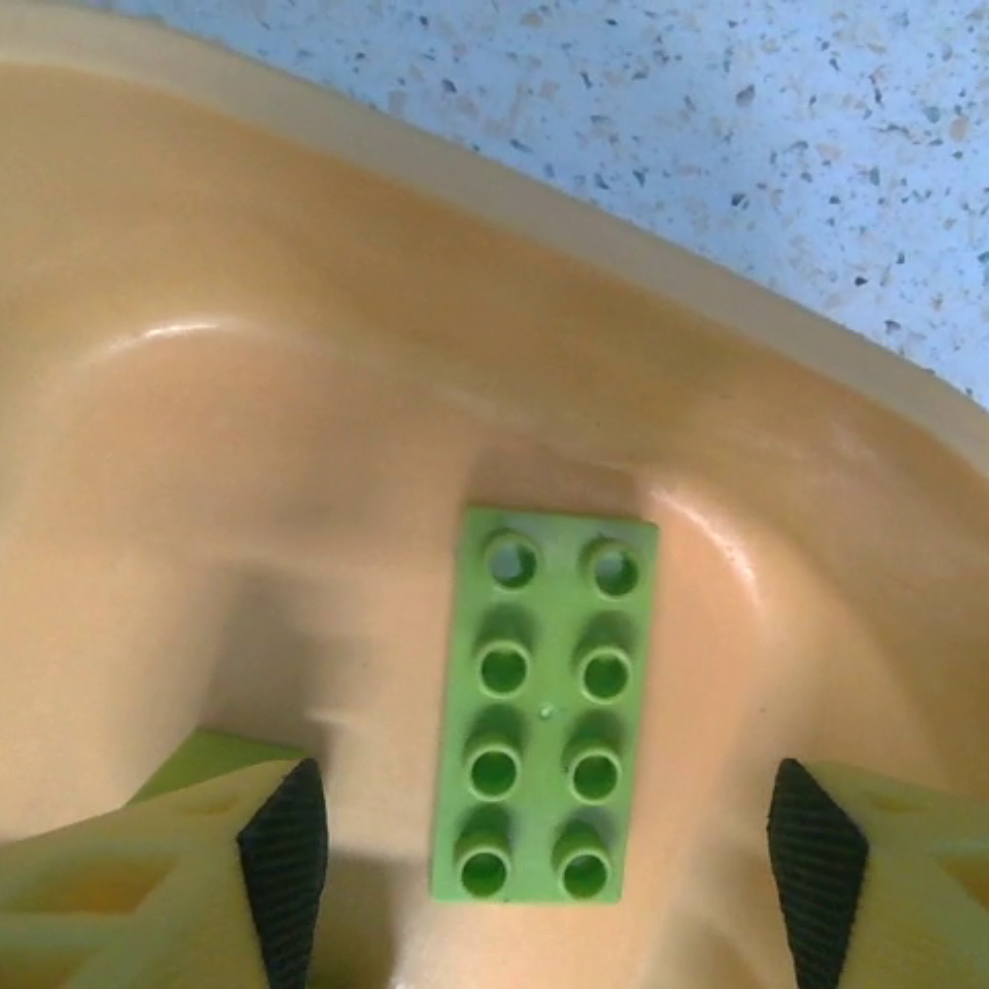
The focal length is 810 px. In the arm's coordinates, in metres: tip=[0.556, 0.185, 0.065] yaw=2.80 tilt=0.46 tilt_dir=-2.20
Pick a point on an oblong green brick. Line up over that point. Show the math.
Oblong green brick: at (544, 711)
Going straight down, the gripper lands at: (514, 710)
Gap right in the picture: about 0.005 m
Gap up in the picture: about 0.000 m
Picture right, in the arm's axes = (cos(yaw), sin(yaw)) = (cos(2.80), sin(2.80)) = (-0.942, 0.335)
Picture up, in the arm's axes = (-sin(yaw), cos(yaw)) = (-0.335, -0.942)
Move = gap right * picture right + gap up * picture up = 0.005 * (-0.942, 0.335) + 0.000 * (-0.335, -0.942) = (-0.005, 0.002) m
Goal = tip + move = (0.556, 0.185) + (-0.005, 0.002) = (0.551, 0.187) m
Distance to move = sqrt((-0.005)^2 + 0.002^2) = 0.005 m
Lined up before the move (within 0.02 m)? 0.005 < 0.02, so yes
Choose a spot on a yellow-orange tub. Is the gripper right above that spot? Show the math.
Yellow-orange tub: at (184, 248)
Going straight down, the gripper lands at: (514, 710)
Gap right in the picture: about -0.046 m
Gap up in the picture: about 0.070 m
Picture right, in the arm's axes = (cos(yaw), sin(yaw)) = (cos(2.80), sin(2.80)) = (-0.942, 0.335)
Picture up, in the arm's axes = (-sin(yaw), cos(yaw)) = (-0.335, -0.942)
Move = gap right * picture right + gap up * picture up = -0.046 * (-0.942, 0.335) + 0.070 * (-0.335, -0.942) = (0.020, -0.081) m
Goal = tip + move = (0.556, 0.185) + (0.020, -0.081) = (0.576, 0.104) m
Distance to move = sqrt(0.020^2 + (-0.081)^2) = 0.083 m
Lined up (within 0.02 m)? 0.083 >= 0.02, so no
